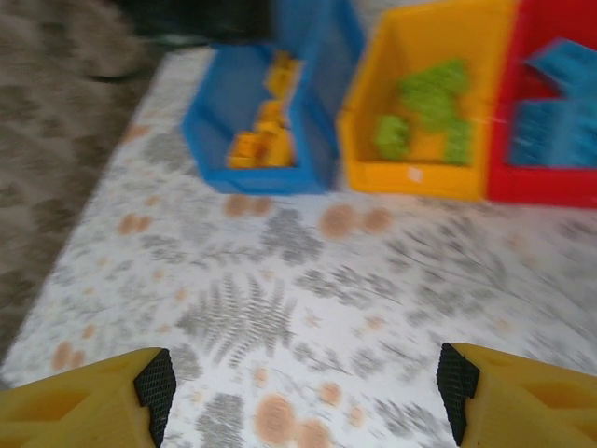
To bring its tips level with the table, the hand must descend 0.22 metres.
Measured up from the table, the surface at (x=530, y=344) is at 0.00 metres.
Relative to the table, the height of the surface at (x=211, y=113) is 0.09 metres.
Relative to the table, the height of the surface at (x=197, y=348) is 0.00 metres.
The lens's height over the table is 0.31 metres.
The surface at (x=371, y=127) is 0.04 metres above the table.
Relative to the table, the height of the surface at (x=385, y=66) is 0.06 metres.
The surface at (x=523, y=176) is 0.05 metres above the table.
